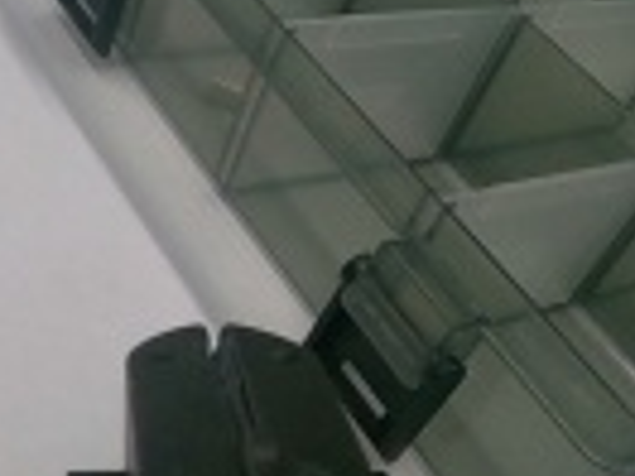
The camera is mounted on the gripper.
I need to know which of point 469,103 and point 266,295 is farther from the camera.
Point 469,103
Which one is less deep in the scene, point 281,262 or point 170,463?
Point 170,463
At what distance from the camera does point 185,98 appear? A rough figure will do.
23 centimeters
Pick the farther one: point 40,286 or point 291,391.
Point 40,286
In the actual world, point 281,262 is how far from point 185,98? A rough figure will do.
4 centimeters
